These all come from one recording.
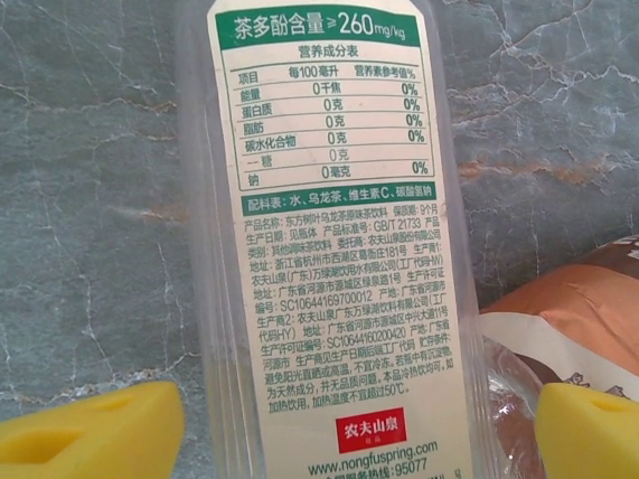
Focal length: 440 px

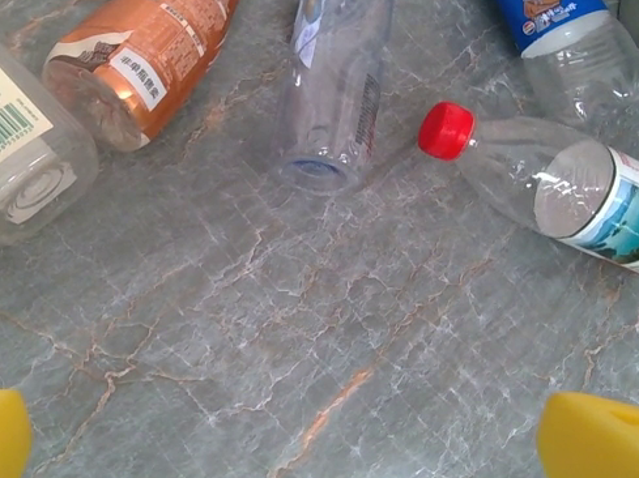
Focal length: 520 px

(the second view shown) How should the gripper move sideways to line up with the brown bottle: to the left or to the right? left
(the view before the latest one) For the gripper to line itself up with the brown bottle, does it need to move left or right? right
